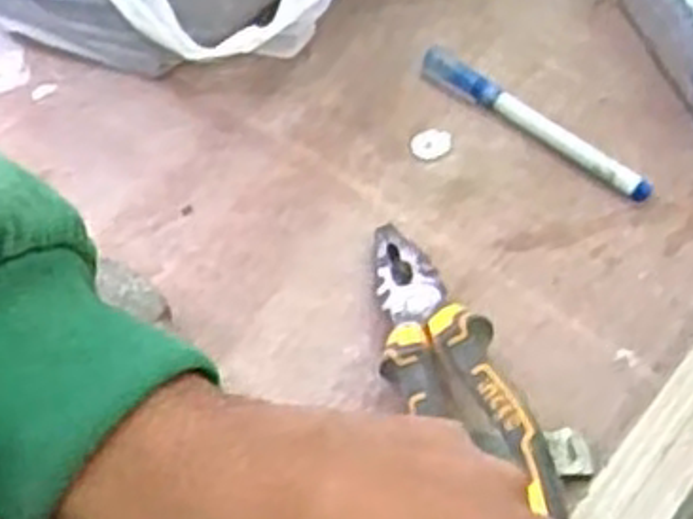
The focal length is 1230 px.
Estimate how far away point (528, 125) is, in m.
0.645
